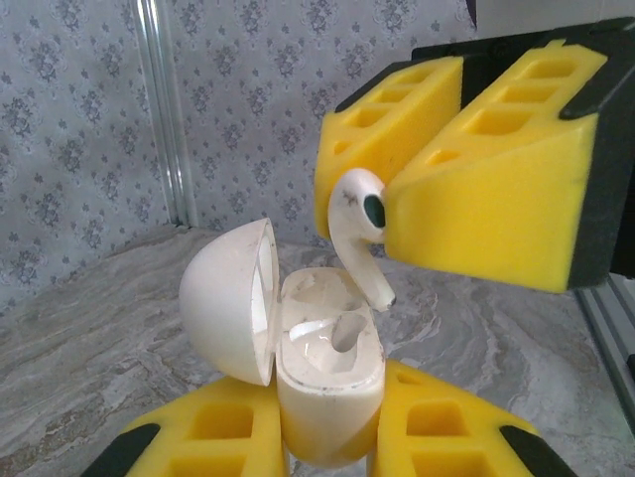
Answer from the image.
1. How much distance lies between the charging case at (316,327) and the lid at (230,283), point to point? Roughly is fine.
2 centimeters
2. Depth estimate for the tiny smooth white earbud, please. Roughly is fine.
6 centimeters
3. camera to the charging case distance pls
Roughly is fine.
7 centimeters
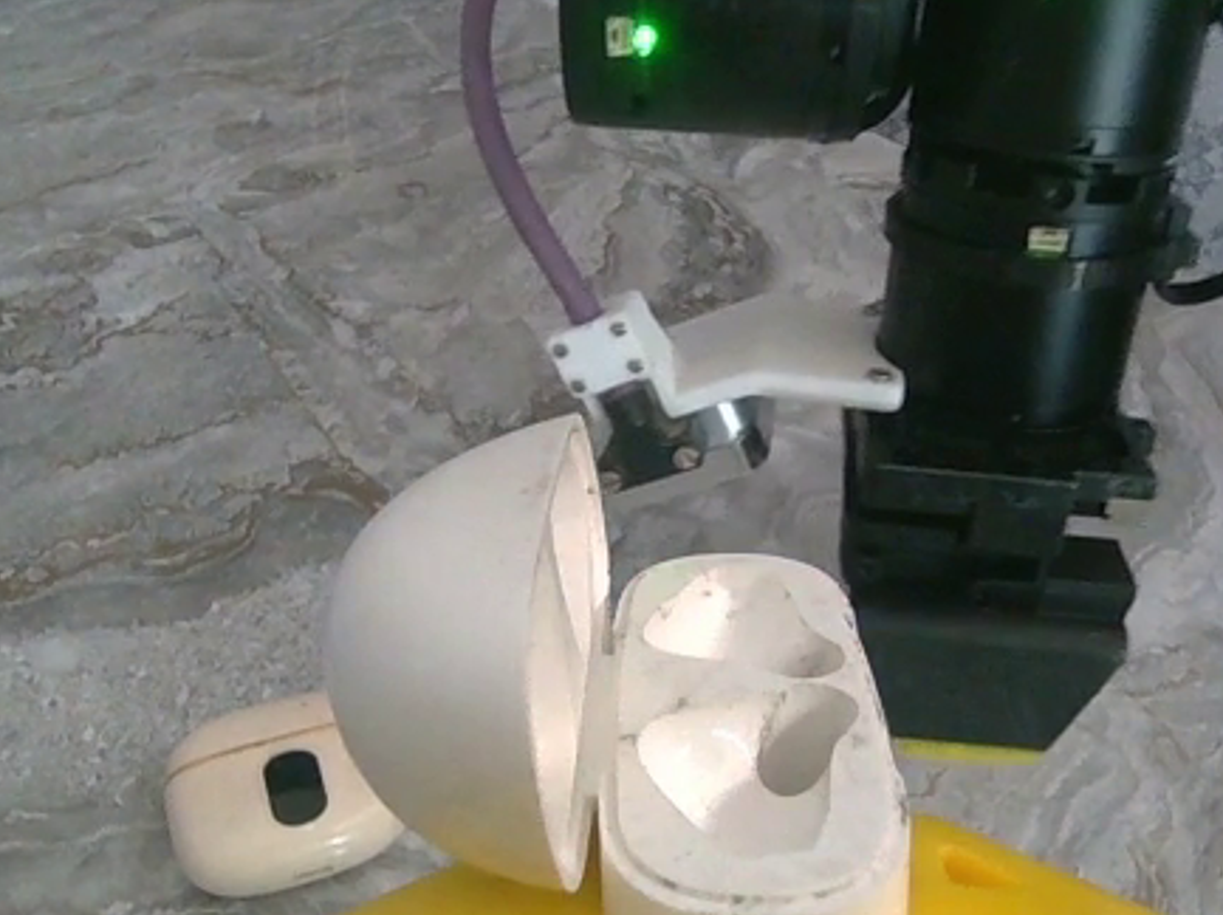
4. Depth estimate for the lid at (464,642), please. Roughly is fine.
6 centimeters
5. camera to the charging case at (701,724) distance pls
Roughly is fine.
7 centimeters
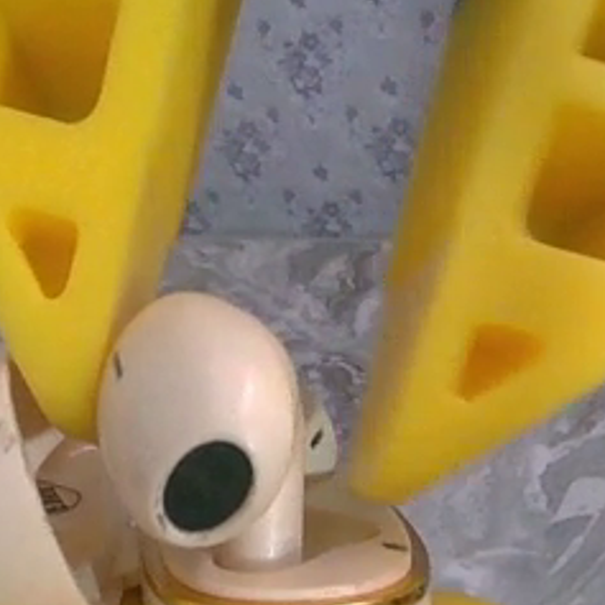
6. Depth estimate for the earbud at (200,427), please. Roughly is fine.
6 centimeters
